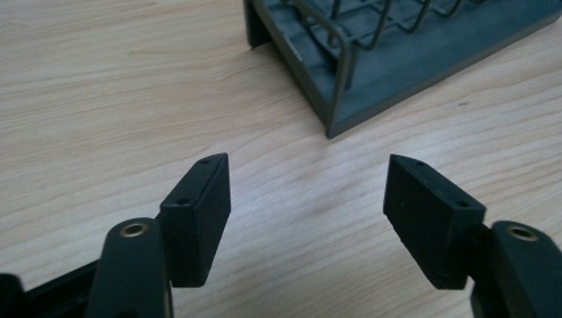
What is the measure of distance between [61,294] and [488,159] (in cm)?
18.8

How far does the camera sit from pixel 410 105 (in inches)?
6.91

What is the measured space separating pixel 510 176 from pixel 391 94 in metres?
0.075

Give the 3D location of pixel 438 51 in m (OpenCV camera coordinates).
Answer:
(0.098, -0.067, 0.178)

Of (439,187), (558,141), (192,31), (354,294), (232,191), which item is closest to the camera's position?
(439,187)

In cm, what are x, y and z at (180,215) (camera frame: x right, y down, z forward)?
(-2.4, 1.4, 6.9)

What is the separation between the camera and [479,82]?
0.187 m

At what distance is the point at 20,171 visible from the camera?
14.3 centimetres

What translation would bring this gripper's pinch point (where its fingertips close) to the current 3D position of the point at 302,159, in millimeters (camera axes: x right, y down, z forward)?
(2, -7, 39)

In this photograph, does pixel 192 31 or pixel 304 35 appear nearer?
pixel 304 35

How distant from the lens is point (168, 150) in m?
0.153

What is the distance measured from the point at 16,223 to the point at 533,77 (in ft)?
1.008

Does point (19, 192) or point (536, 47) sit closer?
point (19, 192)

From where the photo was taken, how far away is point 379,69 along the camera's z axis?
0.165 meters

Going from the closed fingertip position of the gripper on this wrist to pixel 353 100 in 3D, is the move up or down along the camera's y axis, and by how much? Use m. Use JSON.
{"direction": "up", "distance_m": 0.040}

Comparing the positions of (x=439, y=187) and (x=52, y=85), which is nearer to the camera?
(x=439, y=187)

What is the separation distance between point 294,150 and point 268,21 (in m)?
0.074

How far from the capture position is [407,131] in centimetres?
16.5

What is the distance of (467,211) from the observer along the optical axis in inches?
2.66

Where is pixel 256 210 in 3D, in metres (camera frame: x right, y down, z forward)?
(-0.012, 0.024, 0.137)

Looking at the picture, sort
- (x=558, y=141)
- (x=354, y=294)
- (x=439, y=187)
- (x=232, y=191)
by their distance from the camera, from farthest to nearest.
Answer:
(x=558, y=141) > (x=232, y=191) > (x=354, y=294) > (x=439, y=187)

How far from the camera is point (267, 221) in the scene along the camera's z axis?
134 millimetres

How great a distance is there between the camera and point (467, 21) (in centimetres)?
19.0

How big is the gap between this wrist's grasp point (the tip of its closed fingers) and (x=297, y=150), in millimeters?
44

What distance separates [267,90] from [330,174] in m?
0.067

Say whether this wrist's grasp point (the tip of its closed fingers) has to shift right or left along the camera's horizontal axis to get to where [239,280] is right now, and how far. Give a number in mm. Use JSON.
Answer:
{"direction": "left", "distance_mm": 27}

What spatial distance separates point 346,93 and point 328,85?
0.014m
